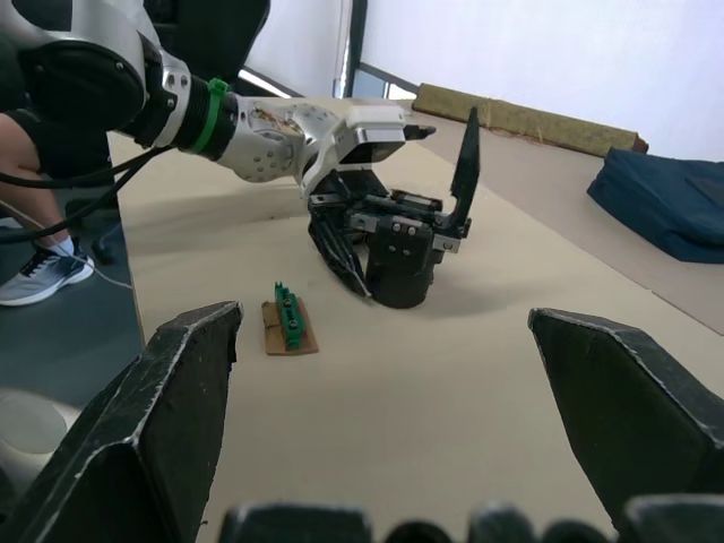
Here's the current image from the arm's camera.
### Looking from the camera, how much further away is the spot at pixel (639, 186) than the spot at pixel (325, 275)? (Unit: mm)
169

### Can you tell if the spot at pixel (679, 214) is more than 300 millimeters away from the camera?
yes

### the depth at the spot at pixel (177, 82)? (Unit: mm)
305

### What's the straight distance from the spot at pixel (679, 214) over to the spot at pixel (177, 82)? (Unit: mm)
478

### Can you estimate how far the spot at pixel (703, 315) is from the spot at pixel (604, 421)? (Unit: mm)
370

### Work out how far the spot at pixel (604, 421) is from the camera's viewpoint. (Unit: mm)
76

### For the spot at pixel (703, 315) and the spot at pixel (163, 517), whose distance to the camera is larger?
spot at pixel (703, 315)

